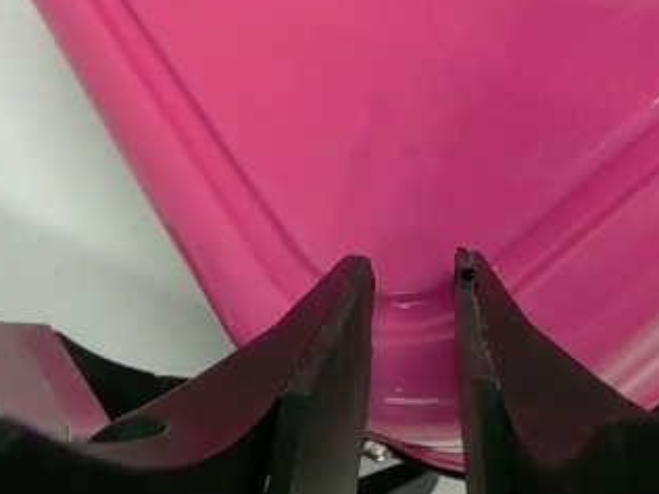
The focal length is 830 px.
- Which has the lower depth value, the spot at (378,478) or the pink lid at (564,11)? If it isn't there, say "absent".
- the pink lid at (564,11)
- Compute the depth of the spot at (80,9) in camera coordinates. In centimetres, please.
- ~21.2 cm
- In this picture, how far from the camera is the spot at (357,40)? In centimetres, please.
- ~17.8 cm
